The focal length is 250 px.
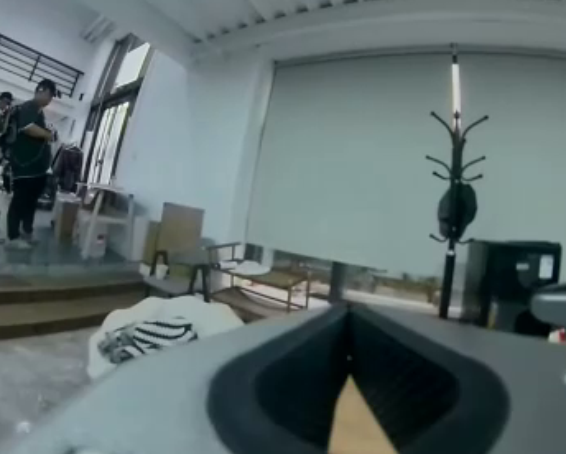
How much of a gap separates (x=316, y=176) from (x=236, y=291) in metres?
1.076

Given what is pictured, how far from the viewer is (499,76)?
114.8 centimetres

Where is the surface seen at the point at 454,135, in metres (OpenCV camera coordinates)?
(0.863, -0.445, 1.001)

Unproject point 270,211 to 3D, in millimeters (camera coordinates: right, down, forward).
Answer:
(-108, -133, 2171)

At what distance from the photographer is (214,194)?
2.248 meters

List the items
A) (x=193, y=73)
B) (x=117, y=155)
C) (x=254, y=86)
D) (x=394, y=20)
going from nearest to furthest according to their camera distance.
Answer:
(x=394, y=20) < (x=254, y=86) < (x=193, y=73) < (x=117, y=155)

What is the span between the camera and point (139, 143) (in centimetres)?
304.3

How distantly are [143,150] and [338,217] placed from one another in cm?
259.4

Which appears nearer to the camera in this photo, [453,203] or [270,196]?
[453,203]

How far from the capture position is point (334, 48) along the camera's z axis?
179.7 centimetres

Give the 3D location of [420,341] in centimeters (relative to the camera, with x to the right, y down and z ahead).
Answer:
(4.5, 4.2, 7.6)

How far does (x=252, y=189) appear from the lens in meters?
2.272

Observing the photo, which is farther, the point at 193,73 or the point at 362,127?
the point at 193,73

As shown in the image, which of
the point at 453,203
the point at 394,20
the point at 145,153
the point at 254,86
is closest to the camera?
the point at 453,203

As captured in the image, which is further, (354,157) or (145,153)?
(145,153)

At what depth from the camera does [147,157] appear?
2.896 metres

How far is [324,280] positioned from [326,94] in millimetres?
1588

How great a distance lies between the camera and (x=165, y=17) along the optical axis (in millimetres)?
1985

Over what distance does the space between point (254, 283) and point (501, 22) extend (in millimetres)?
2916

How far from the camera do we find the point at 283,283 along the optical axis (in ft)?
4.803

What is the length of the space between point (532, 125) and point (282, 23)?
2247 mm

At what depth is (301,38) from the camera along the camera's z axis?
1804 mm

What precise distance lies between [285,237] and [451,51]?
2041 mm
